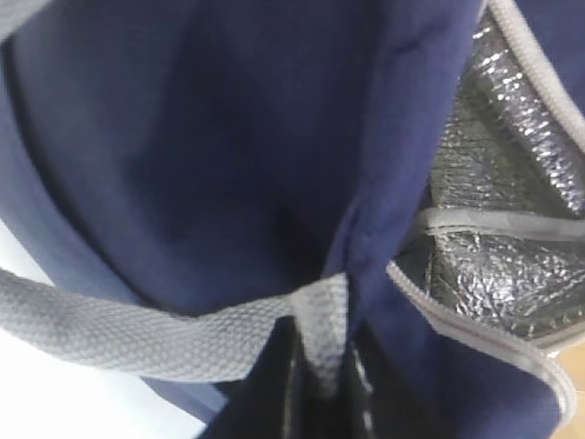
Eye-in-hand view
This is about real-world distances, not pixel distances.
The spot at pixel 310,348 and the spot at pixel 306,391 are 1.6 centimetres apart.
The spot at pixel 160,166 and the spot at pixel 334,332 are 6.8 centimetres apart.
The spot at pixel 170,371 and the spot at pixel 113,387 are 17.3 centimetres apart.
